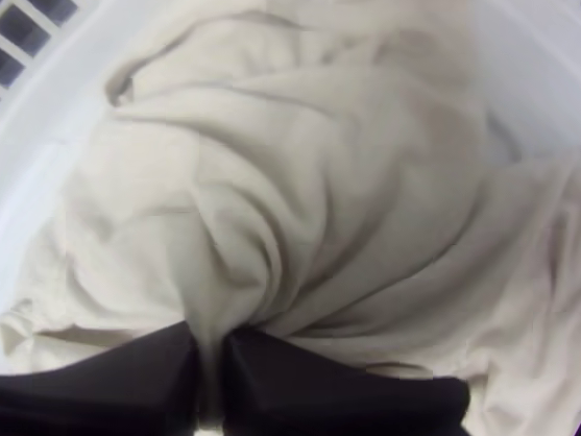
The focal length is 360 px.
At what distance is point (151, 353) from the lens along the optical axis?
6.8cm

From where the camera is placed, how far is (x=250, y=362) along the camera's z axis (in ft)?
0.229

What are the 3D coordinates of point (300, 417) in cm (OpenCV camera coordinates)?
(0.2, 2.3, 3.8)

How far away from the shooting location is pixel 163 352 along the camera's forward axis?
0.231 ft

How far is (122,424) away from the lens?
0.033 meters

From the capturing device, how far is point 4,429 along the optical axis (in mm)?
28

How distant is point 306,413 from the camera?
0.126 ft

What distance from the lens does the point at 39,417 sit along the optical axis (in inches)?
1.15

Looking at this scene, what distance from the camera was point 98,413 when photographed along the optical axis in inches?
1.26

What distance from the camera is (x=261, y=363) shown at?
6.8 cm

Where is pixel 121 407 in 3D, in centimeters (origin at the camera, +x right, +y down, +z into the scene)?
(-1.9, 2.2, 3.4)
